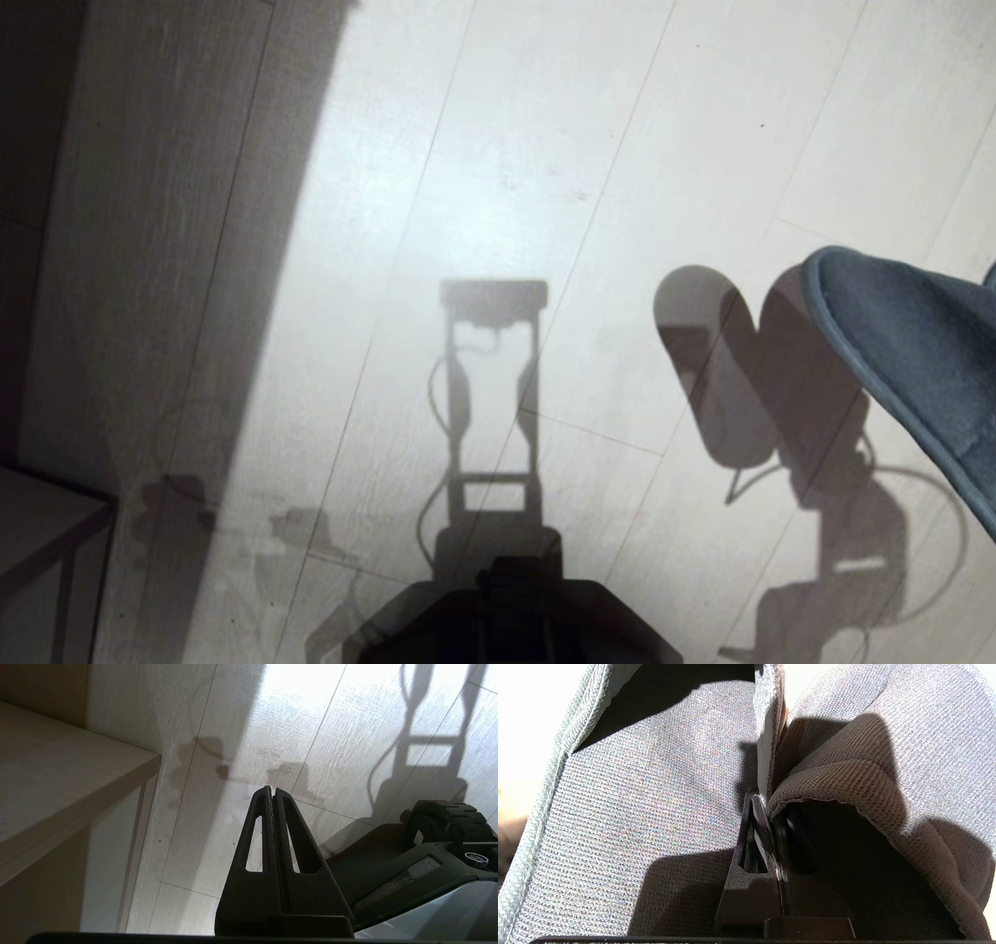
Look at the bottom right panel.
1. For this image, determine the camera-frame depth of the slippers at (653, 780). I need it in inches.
~4 inches
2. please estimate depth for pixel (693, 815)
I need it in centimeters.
~10 centimeters
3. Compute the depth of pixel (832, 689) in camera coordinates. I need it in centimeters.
~12 centimeters
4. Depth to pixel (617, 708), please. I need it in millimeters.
~107 millimeters
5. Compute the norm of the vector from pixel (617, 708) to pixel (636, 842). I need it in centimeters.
~6 centimeters
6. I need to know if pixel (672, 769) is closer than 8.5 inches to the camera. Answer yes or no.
Yes
